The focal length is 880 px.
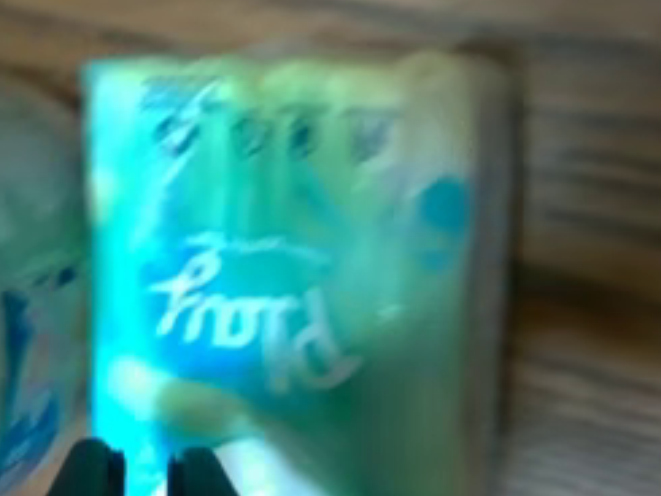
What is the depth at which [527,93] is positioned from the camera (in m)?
0.12

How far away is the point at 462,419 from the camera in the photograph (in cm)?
10.9

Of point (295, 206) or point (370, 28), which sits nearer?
point (295, 206)

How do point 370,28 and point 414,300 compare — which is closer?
point 414,300

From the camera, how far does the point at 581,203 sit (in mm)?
120

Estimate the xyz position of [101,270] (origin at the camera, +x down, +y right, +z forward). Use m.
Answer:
(0.003, -0.029, 0.109)

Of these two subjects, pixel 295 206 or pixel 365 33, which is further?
pixel 365 33

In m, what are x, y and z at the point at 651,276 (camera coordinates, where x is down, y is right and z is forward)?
(0.003, 0.039, 0.119)

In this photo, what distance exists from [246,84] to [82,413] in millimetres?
54

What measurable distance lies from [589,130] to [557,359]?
1.21 inches

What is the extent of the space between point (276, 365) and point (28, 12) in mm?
77

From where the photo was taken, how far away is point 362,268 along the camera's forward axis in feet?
0.33

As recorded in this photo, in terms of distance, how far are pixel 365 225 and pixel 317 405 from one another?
2.2 centimetres

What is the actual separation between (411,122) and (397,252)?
14mm

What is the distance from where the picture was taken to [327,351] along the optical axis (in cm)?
10.3

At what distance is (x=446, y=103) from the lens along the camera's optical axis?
3.96 inches

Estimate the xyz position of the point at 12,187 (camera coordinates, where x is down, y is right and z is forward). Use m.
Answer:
(-0.008, -0.040, 0.106)

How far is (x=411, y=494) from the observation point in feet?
0.35

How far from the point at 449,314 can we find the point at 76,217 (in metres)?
0.05

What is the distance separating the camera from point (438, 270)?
0.10 metres

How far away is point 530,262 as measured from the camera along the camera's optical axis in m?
0.12
